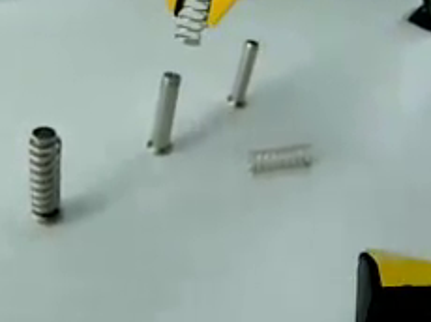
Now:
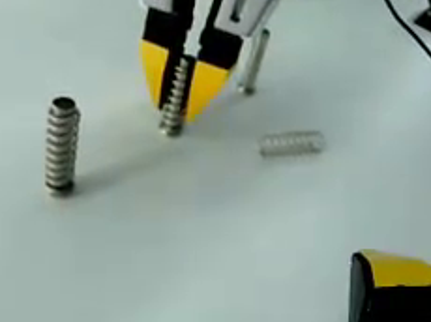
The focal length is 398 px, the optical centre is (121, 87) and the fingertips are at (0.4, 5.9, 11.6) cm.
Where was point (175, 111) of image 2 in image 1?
[162, 130]
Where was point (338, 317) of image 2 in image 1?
out of view
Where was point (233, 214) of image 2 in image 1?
[224, 233]
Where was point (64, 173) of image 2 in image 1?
[50, 200]
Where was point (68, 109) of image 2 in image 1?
[49, 138]
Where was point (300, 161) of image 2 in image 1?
[292, 176]
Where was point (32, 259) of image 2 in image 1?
[21, 286]
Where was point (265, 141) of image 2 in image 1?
[256, 156]
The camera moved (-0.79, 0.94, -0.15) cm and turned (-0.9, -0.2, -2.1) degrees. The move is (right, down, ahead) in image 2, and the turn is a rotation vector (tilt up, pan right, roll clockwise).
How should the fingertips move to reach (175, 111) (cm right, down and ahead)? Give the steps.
Same point in image 1: (162, 130)
Lens distortion: small
Without the rotation = (162, 130) rotated by (0.9, 0.2, 2.1) degrees = (162, 125)
Parallax in y = 125 - 111 = 14 px
Pixels from centre = 125 - 87 = 38 px
Depth = (focal length * move down - pixels from centre * move ahead) / parallax = (398 * 0.94 - 38 * (-0.15)) / 14 = (374.12 - (-5.7)) / 14 = 379.82 / 14 = 27.1 cm
Right of the camera = (x - centre x) * depth / focal length = (175 - 121) * 27.1 / 398 = 3.7 cm
Down from the camera = (y - centre y) * depth / focal length = (111 - 87) * 27.1 / 398 = 1.6 cm
From the fingertips = (right, down, depth) - fingertips = (3.7, 1.6, 27.1) - (0.4, 5.9, 11.6) = (3.3, -4.3, 15.5) cm
Is that point where the fingertips would close? no
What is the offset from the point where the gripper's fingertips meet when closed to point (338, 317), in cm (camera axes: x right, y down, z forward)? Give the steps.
Same point in image 1: out of view, so can't triangulate
Estimated depth: about 15.4 cm
Right of the camera: about 10.9 cm
Down from the camera: about 11.6 cm
From the fingertips = (right, down, depth) - fingertips = (10.9, 11.6, 15.4) - (0.4, 5.9, 11.6) = (10.5, 5.7, 3.8) cm
Is that point where the fingertips would close? no
